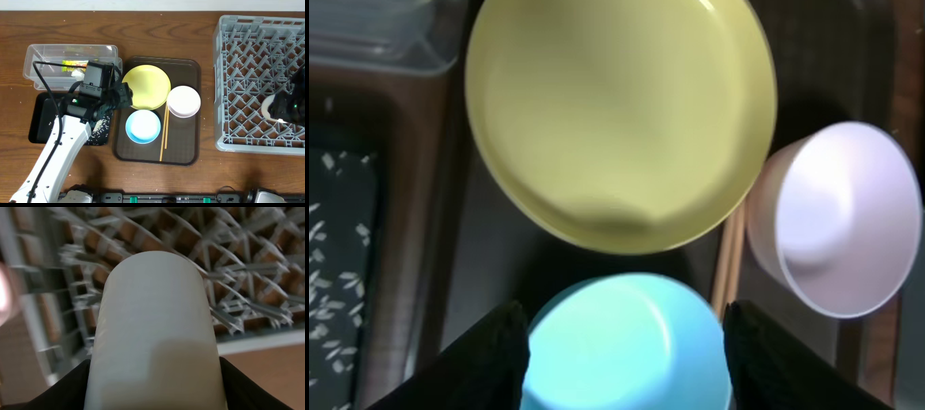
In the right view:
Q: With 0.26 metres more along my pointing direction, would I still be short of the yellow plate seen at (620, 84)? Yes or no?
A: No
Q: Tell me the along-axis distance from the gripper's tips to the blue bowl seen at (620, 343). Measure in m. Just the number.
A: 0.117
